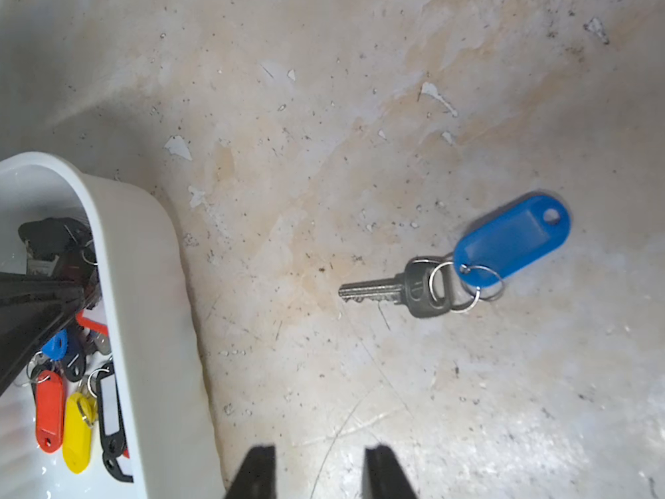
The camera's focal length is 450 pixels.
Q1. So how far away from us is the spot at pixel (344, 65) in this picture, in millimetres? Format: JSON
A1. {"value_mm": 211}

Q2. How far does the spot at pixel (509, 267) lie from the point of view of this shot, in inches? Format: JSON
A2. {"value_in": 7.4}

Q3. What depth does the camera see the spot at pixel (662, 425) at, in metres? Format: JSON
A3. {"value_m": 0.181}

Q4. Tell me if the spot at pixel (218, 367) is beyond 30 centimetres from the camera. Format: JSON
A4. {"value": false}

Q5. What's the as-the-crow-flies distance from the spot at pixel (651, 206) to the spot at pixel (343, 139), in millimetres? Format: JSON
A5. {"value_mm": 125}

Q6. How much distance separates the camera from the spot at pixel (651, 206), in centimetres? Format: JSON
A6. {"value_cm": 17.7}

